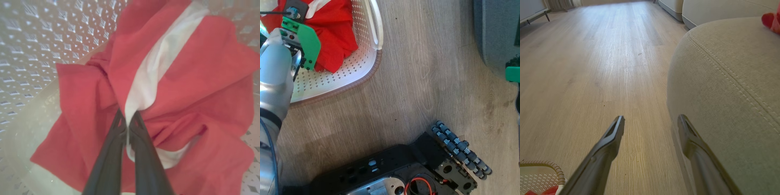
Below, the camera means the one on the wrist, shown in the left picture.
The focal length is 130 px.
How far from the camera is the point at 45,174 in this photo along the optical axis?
0.166 m

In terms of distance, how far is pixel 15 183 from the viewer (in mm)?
151

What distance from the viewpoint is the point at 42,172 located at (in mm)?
165

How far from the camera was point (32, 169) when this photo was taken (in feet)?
0.530

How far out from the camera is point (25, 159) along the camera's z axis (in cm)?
15.7

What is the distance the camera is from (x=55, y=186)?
0.554 feet

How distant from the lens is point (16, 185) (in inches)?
5.94

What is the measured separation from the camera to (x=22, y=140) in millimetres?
151

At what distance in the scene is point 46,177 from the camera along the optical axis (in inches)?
6.55
